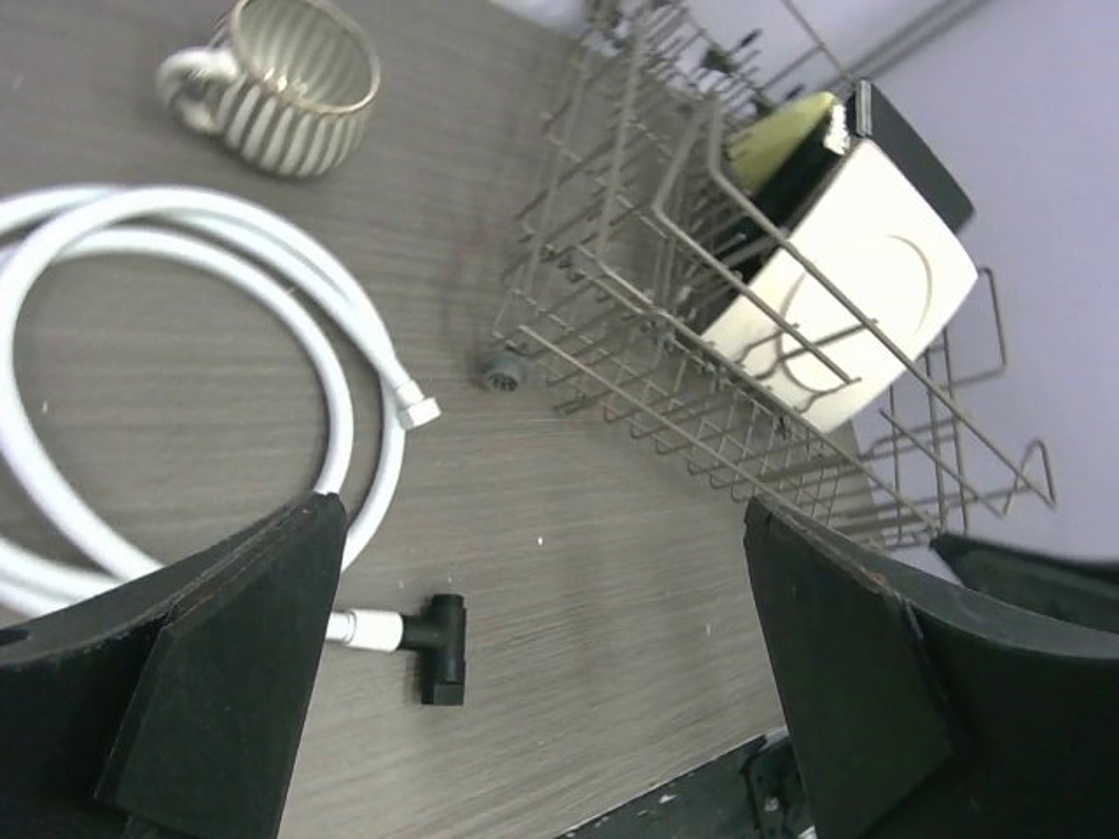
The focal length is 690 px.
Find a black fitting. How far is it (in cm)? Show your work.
Location: (437, 630)
Edge pixels: (432, 596), (432, 705)
Size in the image = 705 - 596 = 109 px
Real size: about 6.2 cm
Distance from the camera = focal length * real size / size in the image = 690 * 6.2 / 109 = 39.2 cm
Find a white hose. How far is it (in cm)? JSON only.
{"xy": [83, 219], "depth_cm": 35.6}
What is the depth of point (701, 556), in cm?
60.3
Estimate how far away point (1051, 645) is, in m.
0.066
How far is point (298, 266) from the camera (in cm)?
42.5
